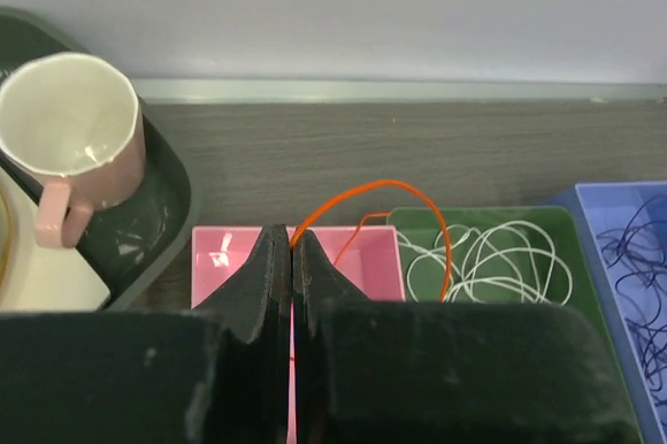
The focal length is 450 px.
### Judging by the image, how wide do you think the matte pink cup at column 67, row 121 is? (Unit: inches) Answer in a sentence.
The matte pink cup at column 67, row 121 is approximately 3.0 in in width.

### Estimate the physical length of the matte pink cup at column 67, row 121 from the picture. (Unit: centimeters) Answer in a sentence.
A ruler laid along the matte pink cup at column 67, row 121 would read about 11.0 cm.

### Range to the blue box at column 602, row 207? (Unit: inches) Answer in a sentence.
Seen from the camera, the blue box at column 602, row 207 lies at a depth of 18.7 in.

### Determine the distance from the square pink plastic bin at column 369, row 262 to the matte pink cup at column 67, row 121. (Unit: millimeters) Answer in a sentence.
Measured in 3D, the distance from the square pink plastic bin at column 369, row 262 to the matte pink cup at column 67, row 121 is 257 mm.

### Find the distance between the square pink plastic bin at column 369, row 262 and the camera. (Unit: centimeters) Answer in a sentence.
From the viewpoint of this photo, the square pink plastic bin at column 369, row 262 is 37.3 cm away.

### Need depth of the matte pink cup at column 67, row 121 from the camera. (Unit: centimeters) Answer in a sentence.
From the viewpoint of this photo, the matte pink cup at column 67, row 121 is 32.6 cm away.

